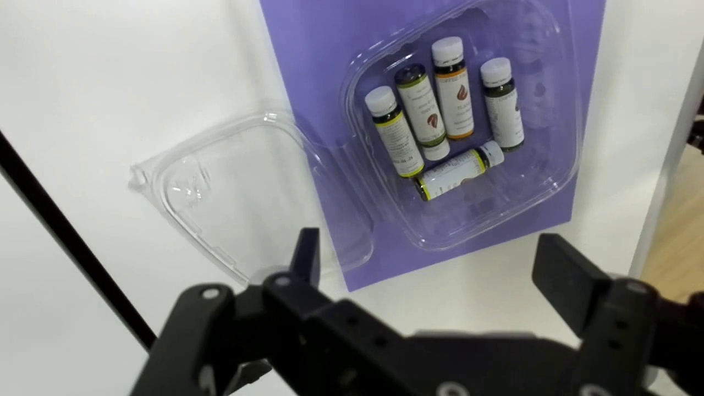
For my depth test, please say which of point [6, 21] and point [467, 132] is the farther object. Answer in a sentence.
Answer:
I'd go with point [467, 132].
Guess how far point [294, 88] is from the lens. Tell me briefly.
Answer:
30.4 cm, roughly.
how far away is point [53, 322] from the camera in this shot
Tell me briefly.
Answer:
Estimated at 37.8 cm.
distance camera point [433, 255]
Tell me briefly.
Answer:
43.5 cm, roughly.
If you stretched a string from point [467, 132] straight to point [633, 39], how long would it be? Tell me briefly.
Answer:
Straight line: 16.7 cm.
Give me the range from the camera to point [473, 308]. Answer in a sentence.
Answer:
Point [473, 308] sits about 50.2 cm away.
